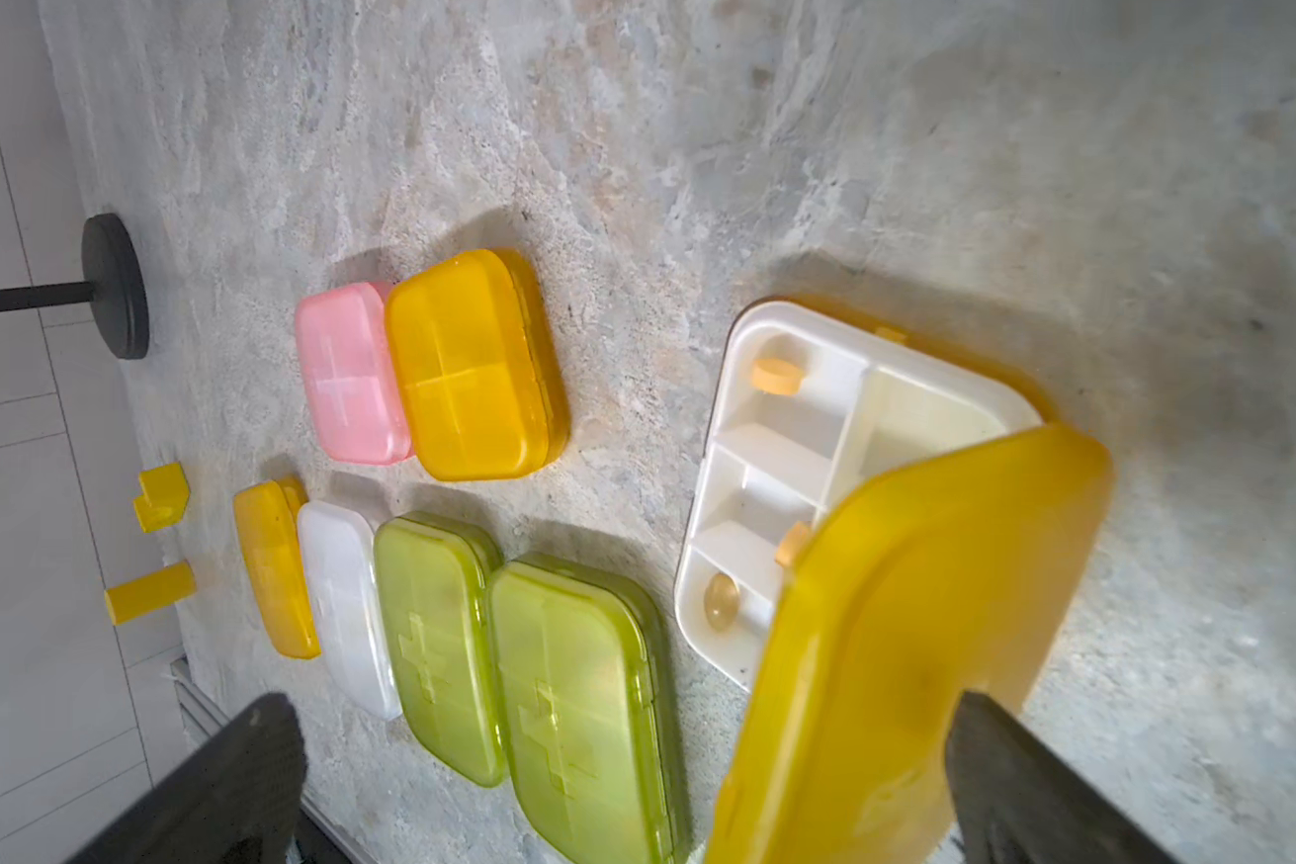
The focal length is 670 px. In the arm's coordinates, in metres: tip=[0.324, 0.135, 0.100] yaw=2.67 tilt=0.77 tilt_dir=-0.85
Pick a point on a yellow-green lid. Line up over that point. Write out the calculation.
Yellow-green lid: at (434, 557)
Going straight down, the gripper lands at: (863, 512)
Offset right in the picture ≈ -0.158 m
Offset up in the picture ≈ -0.063 m
Picture right, in the arm's axes = (cos(yaw), sin(yaw)) = (cos(2.67), sin(2.67)) = (-0.891, 0.454)
Picture up, in the arm's axes = (-sin(yaw), cos(yaw)) = (-0.454, -0.891)
Move = offset right · picture right + offset up · picture up = -0.158 · (-0.891, 0.454) + (-0.063) · (-0.454, -0.891) = (0.169, -0.016) m
New position = tip + move = (0.324, 0.135) + (0.169, -0.016) = (0.493, 0.119) m
Length of the move = √(0.169² + (-0.016)²) = 0.170 m
Lined up before the move (within 0.02 m)? 0.170 ≥ 0.02, so no
